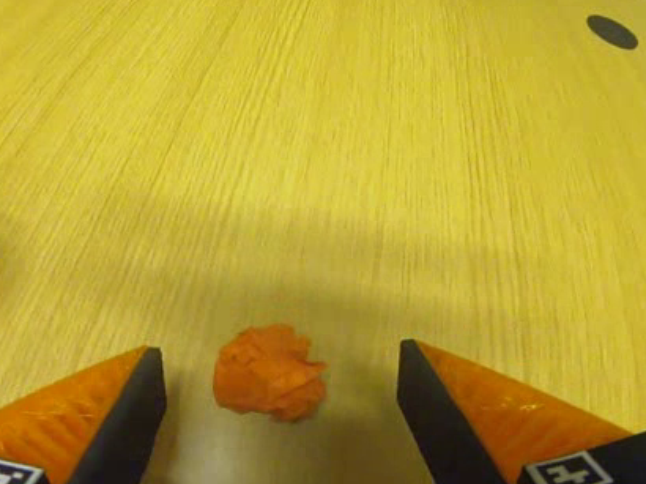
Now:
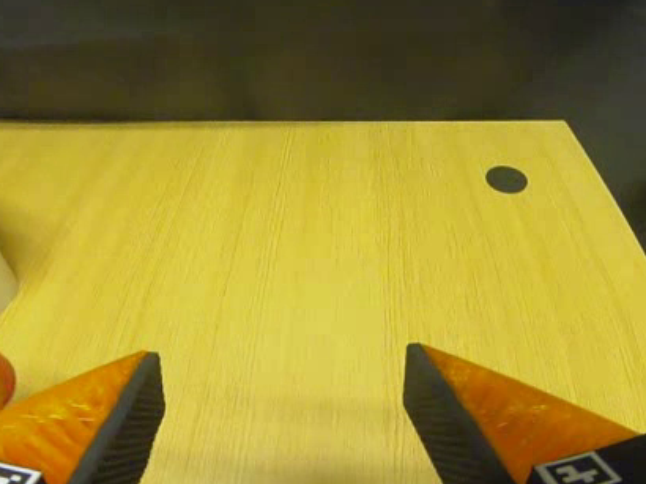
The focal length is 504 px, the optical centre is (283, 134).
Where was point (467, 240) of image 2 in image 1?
[571, 82]
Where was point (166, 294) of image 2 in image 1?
[102, 80]
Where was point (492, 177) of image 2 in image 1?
[595, 24]
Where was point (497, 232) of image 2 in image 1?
[608, 83]
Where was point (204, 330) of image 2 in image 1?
[142, 141]
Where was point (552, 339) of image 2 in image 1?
out of view
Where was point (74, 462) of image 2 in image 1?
on the gripper
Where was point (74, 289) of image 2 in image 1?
out of view
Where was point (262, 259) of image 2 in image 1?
[266, 52]
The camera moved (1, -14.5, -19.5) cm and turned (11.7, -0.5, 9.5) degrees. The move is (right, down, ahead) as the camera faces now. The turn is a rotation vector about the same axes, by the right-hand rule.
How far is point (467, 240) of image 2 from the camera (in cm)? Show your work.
Match in image 1: (571, 82)
Lens distortion: too large to triangulate
Estimated depth: about 53.5 cm
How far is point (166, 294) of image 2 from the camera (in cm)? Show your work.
Match in image 1: (102, 80)
Lens distortion: too large to triangulate
Estimated depth: about 48.6 cm
